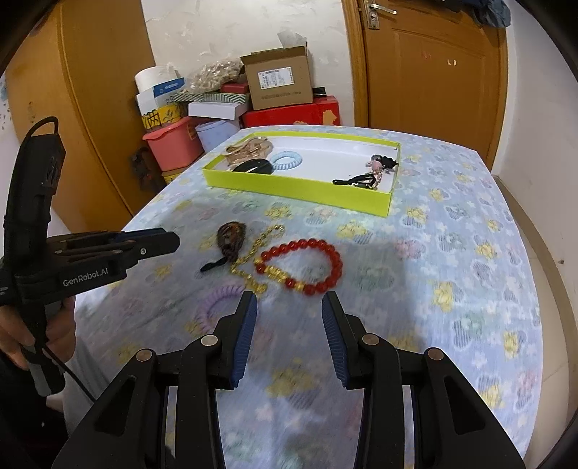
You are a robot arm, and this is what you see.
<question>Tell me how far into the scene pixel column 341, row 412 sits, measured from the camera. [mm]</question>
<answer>113 mm</answer>
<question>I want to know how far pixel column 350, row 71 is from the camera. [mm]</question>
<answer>742 mm</answer>
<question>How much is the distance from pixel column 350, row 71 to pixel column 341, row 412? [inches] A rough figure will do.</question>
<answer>43 in</answer>
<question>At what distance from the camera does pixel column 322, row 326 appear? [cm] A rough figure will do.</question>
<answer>16 cm</answer>
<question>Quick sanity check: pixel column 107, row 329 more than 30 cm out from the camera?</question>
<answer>No</answer>
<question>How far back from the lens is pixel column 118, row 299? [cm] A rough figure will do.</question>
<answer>21 cm</answer>
